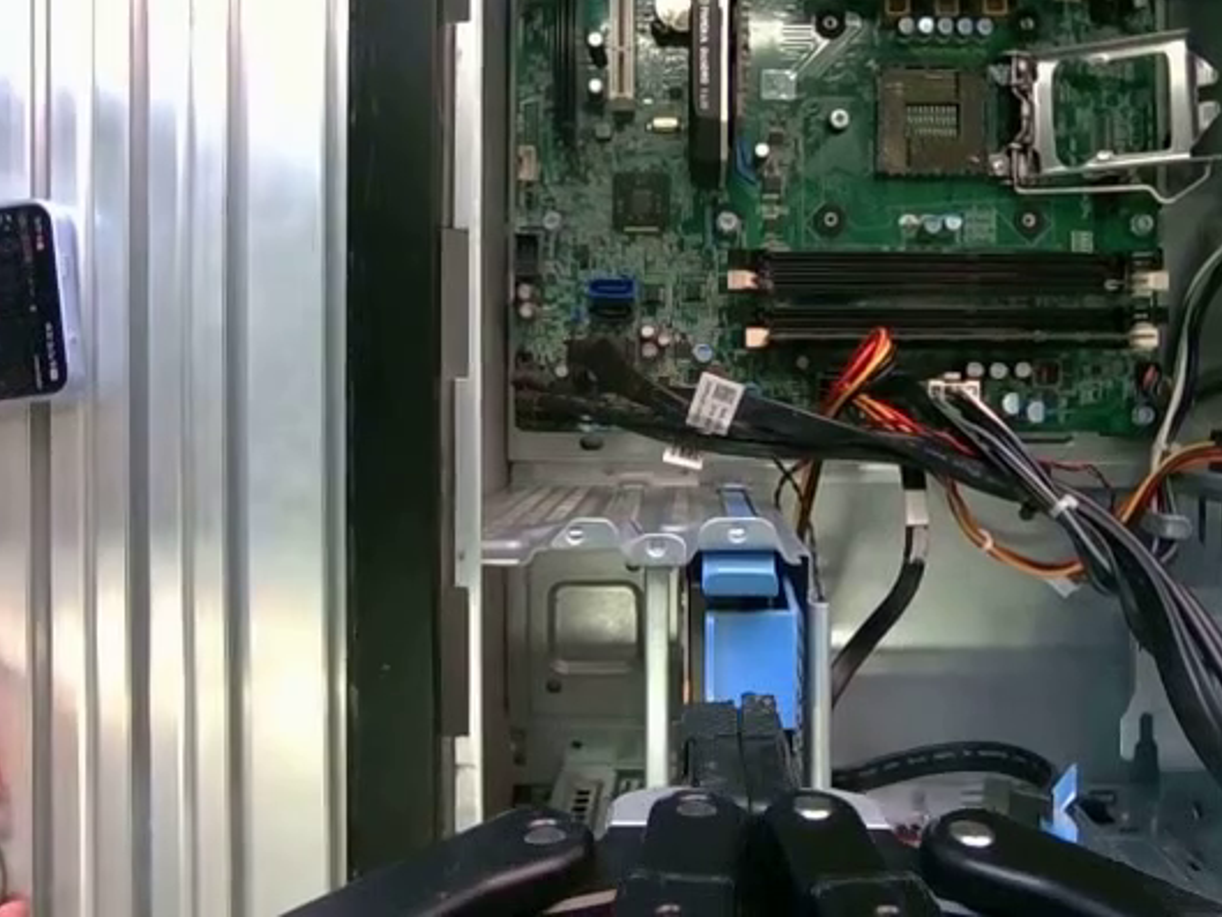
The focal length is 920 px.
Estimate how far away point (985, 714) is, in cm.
36.2
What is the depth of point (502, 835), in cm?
10.5
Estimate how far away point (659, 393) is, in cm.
28.2
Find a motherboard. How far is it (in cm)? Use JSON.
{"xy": [791, 17], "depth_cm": 34.6}
